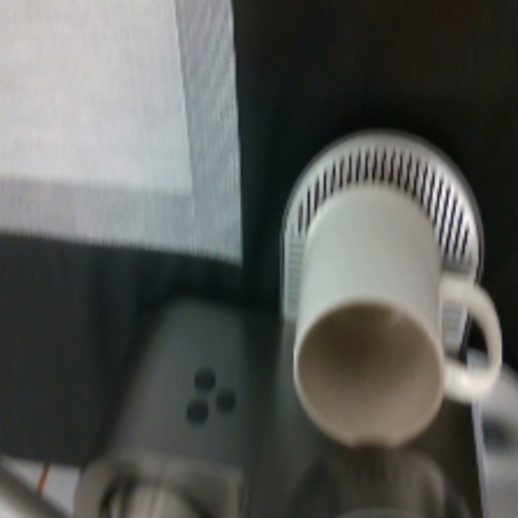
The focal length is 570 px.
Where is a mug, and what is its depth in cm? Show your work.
Pixel: (371, 366)
Opposite edges: (299, 315), (496, 315)
Apparent size = 496 − 299 = 197 px
Actual size ≈ 13.7 cm
Depth = focal length × actual size ÷ apparent size = 570 × 13.7 ÷ 197 = 39.6 cm
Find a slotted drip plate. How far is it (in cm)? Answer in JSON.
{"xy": [410, 165], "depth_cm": 39.5}
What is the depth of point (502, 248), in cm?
43.5
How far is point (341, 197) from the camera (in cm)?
40.1
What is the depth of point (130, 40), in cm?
41.9
